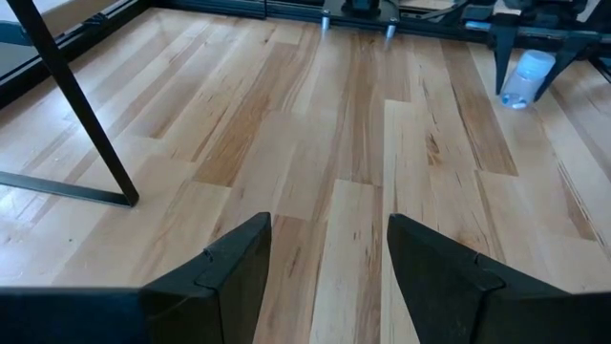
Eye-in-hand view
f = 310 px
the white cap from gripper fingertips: 0.373 m.
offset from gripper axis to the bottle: 0.243 m right / 0.040 m up.
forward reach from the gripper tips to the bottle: 0.276 m.
